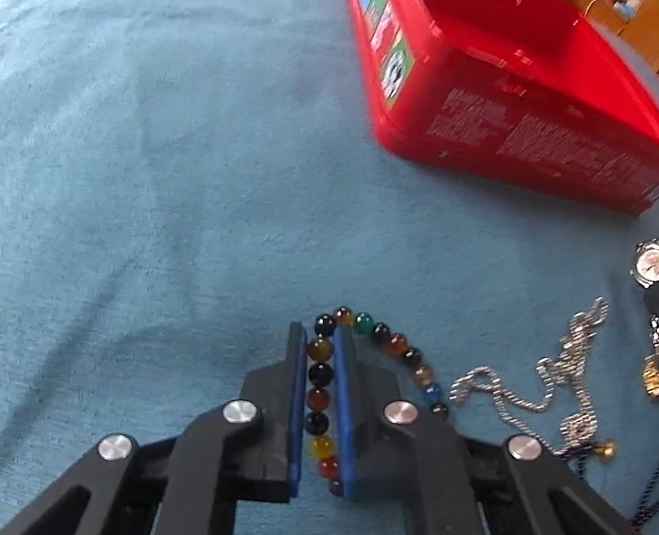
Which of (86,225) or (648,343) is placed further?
(648,343)

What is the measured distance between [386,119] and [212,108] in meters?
0.09

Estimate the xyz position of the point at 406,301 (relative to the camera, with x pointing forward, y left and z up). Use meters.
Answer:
(0.159, -0.031, -0.014)

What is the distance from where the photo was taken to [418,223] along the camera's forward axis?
179 millimetres

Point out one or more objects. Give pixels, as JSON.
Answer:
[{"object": "bead bracelet", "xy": [320, 375]}, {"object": "silver chain", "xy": [560, 386]}]

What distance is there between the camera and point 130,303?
0.13m

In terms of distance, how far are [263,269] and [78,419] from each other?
0.09m

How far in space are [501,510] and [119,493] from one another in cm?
6.4

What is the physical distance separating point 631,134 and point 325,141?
0.18m

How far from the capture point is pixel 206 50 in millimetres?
196

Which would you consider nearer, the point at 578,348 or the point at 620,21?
the point at 578,348

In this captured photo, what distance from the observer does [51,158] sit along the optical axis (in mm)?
140

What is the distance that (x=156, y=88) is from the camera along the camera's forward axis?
17.3 centimetres

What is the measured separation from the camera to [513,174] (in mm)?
208

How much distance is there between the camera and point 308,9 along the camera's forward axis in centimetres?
24.7

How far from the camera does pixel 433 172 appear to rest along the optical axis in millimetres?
198

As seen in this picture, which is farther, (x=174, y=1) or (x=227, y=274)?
(x=174, y=1)

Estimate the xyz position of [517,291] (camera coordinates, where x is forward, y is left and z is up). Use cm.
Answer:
(17.9, -9.0, -1.2)
